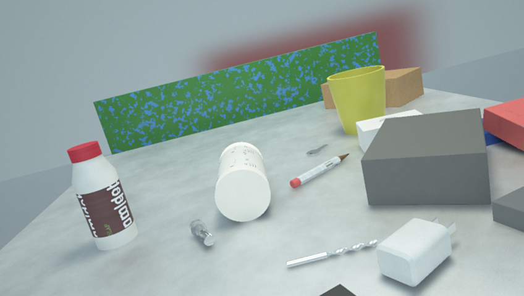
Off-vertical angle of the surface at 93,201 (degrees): 0 deg
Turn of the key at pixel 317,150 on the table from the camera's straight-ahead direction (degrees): 51 deg
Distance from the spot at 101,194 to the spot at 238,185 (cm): 14 centimeters
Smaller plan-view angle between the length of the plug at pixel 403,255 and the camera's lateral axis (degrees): 37 deg
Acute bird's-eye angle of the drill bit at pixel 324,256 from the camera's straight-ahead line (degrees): 90 deg
